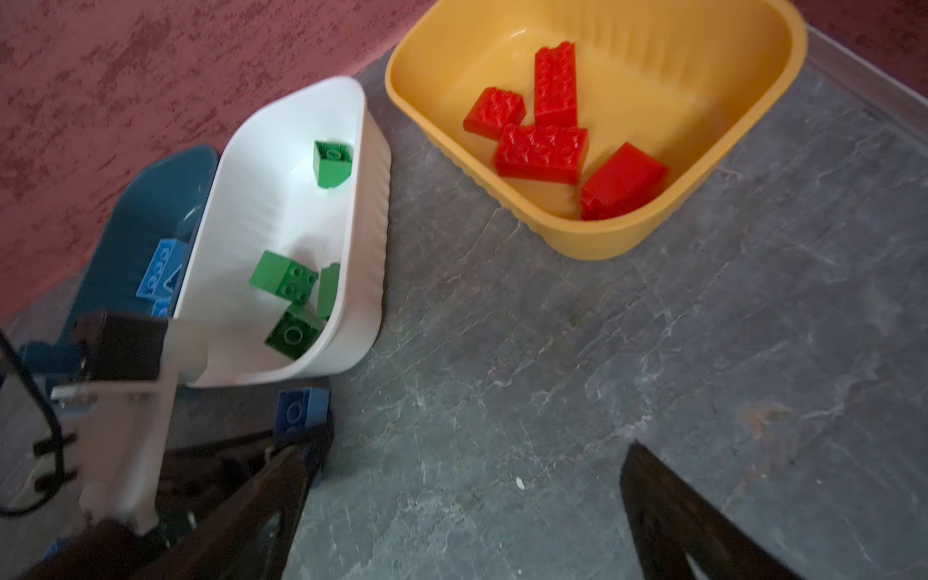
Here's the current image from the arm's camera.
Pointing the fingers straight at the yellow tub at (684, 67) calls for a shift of six inches right and four inches up.
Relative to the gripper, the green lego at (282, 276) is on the left.
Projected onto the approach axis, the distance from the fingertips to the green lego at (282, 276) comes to seven inches.
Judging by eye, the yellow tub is nine inches from the camera.
